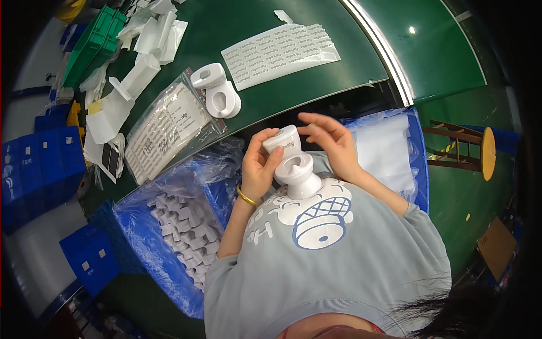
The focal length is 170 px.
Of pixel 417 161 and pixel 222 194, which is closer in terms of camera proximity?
pixel 222 194

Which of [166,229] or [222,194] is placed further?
[166,229]

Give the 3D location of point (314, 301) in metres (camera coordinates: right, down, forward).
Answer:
(0.059, 0.136, 0.153)

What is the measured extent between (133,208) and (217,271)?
59.9 centimetres

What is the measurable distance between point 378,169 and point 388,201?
72.7 cm

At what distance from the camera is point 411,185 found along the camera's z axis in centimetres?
72.1

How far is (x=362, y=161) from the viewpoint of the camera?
85.8cm

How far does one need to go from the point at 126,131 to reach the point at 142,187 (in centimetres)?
19.1

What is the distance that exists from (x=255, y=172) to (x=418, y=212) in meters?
0.362

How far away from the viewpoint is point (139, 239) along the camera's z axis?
599 millimetres

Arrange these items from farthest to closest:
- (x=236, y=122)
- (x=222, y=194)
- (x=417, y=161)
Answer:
(x=417, y=161) > (x=222, y=194) > (x=236, y=122)

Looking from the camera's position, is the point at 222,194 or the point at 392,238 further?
the point at 222,194

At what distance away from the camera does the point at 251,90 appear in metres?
0.357

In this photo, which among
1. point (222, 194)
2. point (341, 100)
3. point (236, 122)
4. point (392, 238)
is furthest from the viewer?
point (341, 100)

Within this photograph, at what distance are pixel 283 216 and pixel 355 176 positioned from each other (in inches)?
5.61

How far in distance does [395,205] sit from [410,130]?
79.2 cm

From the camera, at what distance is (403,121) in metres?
0.699

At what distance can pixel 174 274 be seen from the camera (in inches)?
27.09

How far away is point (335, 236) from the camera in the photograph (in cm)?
20.9

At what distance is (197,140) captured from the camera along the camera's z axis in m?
0.391

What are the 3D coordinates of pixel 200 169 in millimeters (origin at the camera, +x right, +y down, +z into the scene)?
(-156, -27, 421)

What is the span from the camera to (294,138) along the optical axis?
295 millimetres

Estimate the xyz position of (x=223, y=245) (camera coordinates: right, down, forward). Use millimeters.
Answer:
(-87, 152, 372)
